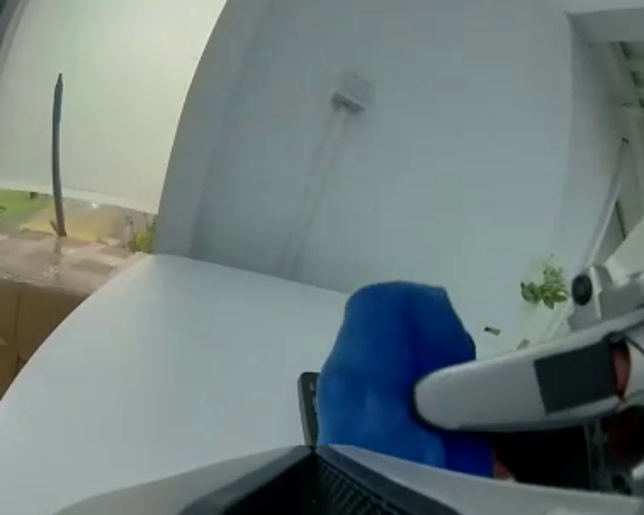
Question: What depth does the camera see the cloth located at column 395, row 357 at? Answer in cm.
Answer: 10

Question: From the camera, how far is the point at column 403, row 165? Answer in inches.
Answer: 30

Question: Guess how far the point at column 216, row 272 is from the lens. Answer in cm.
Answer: 50

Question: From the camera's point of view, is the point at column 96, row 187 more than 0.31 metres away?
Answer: yes

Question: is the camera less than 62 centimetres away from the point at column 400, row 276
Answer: no

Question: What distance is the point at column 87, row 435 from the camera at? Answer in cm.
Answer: 10

